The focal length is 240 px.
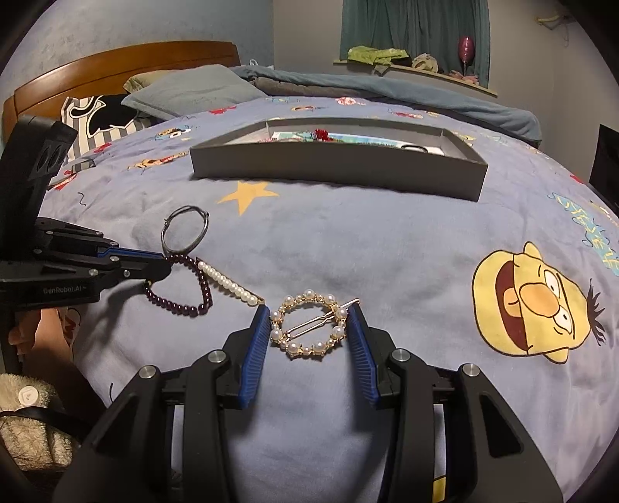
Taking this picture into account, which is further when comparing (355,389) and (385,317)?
(385,317)

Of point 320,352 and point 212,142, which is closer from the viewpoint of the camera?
point 320,352

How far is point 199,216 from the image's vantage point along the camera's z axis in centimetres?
18.5

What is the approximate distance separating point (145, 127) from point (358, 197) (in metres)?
1.000

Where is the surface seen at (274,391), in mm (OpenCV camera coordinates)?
(-14, 62, 94)

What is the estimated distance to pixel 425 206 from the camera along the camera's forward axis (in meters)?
0.155

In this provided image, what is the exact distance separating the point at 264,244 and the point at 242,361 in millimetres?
93

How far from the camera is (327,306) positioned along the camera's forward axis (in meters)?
0.124

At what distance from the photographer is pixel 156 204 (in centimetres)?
20.4

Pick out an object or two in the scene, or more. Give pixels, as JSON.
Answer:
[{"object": "pearl ring clip", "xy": [308, 326]}]

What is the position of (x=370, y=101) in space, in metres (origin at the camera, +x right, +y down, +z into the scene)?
(0.312, -0.741, 0.959)

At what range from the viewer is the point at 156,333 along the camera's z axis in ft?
0.386

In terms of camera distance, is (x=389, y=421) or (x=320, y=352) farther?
(x=320, y=352)

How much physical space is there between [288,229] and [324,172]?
0.066 m

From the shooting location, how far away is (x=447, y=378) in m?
0.066

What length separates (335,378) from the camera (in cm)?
9.7

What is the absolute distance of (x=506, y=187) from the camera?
0.654ft

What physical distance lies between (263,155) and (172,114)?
78.5 centimetres
